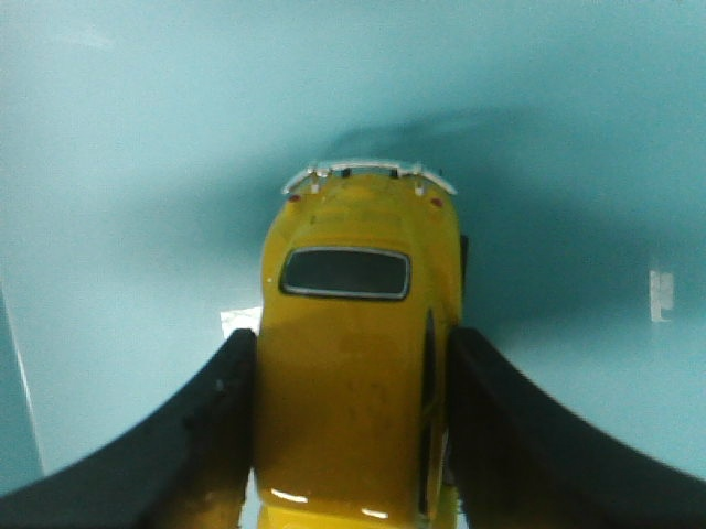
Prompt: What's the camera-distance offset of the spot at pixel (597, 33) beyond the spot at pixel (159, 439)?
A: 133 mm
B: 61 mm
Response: B: 61 mm

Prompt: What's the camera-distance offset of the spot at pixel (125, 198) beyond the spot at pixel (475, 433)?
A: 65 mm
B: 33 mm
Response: A: 65 mm

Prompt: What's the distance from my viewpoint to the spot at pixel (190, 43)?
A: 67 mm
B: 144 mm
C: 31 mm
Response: B: 144 mm

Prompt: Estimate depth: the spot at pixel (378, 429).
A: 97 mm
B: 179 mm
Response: A: 97 mm

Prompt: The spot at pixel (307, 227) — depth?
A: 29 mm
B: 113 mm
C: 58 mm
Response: B: 113 mm

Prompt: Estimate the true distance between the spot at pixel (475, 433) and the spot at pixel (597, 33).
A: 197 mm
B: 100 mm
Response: B: 100 mm

